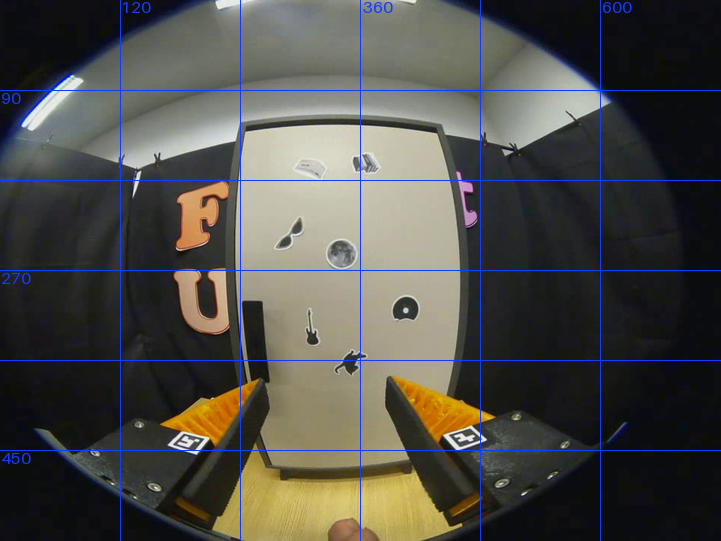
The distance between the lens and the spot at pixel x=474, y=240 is 0.935 meters.
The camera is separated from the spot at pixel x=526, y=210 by 0.910 meters.
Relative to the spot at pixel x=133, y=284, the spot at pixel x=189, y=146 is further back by 0.141 meters.
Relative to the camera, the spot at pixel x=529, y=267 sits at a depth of 0.903 meters.
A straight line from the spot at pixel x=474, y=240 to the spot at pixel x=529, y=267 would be 0.310 meters long.
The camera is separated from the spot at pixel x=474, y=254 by 0.931 meters.
